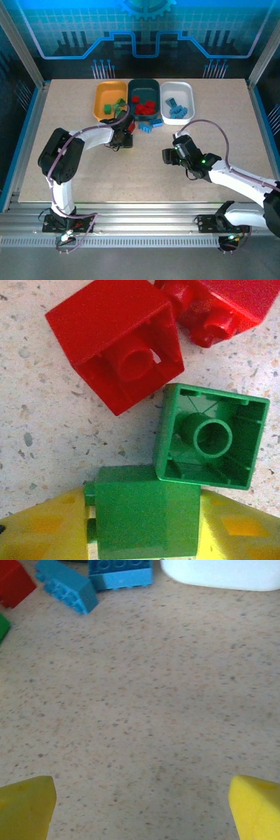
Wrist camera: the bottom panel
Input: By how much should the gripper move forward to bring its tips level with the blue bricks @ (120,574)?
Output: The blue bricks @ (120,574): 18.8 cm.
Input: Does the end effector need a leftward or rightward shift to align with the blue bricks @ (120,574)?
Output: I'd say left.
